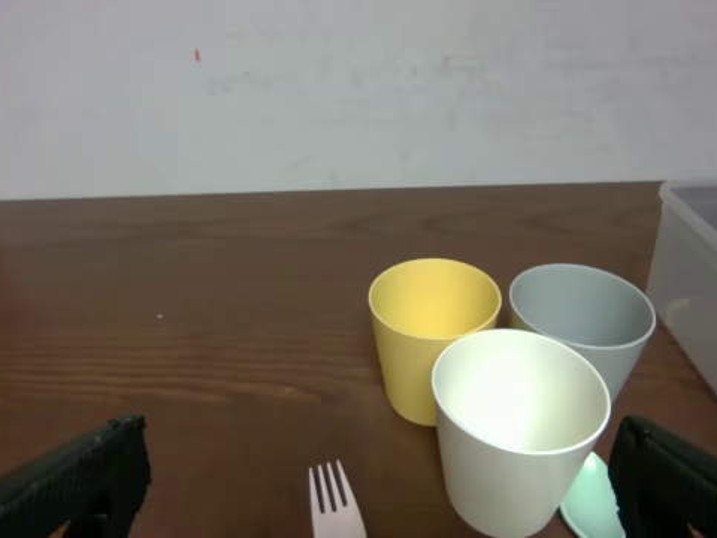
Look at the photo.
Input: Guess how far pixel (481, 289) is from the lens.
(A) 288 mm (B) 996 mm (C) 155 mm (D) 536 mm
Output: A
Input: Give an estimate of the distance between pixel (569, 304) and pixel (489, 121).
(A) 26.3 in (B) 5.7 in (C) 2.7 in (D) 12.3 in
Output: D
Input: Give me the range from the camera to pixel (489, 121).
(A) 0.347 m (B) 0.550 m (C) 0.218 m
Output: B
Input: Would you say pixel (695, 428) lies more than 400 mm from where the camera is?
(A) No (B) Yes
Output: A
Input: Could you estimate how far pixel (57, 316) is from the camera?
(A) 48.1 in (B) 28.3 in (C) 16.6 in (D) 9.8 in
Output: C
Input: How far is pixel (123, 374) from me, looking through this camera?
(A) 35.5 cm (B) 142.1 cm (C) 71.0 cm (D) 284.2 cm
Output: A
